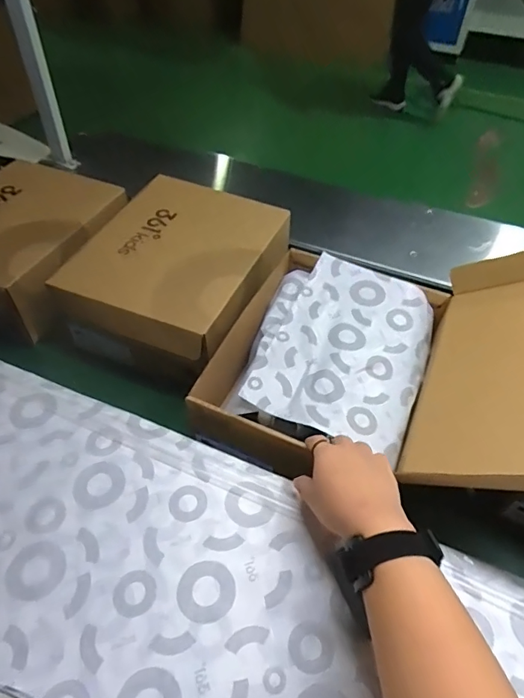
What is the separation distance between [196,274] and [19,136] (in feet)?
1.871

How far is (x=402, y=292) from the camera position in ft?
2.043

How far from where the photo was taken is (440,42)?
7.306 ft

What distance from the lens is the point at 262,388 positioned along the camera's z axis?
527mm

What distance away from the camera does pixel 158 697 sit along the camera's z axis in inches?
12.86

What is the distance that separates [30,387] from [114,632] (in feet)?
0.867

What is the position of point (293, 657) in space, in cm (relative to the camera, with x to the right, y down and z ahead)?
(2.4, 23.8, 34.8)

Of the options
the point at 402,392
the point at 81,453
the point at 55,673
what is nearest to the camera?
the point at 55,673

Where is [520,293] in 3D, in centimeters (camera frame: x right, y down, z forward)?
(31.7, -6.8, 57.4)

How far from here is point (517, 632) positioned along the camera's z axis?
1.214ft

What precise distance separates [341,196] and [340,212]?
0.107 feet

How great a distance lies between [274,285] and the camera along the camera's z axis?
2.128 ft

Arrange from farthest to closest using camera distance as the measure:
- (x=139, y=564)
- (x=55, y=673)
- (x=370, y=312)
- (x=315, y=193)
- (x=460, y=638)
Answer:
(x=315, y=193) > (x=370, y=312) > (x=139, y=564) > (x=55, y=673) > (x=460, y=638)

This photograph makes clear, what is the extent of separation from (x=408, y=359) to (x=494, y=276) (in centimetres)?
15.2

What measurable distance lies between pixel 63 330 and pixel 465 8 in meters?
2.410

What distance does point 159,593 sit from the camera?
1.226 ft

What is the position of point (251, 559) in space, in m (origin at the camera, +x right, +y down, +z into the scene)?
(-0.009, 0.183, 0.396)

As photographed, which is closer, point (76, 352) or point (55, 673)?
point (55, 673)

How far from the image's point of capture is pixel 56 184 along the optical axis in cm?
68.4

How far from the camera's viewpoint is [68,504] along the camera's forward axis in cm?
41.2

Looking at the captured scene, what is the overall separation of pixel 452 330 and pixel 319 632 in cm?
42.2

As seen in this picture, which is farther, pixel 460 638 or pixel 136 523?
pixel 136 523

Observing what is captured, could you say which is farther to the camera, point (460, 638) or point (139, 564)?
point (139, 564)
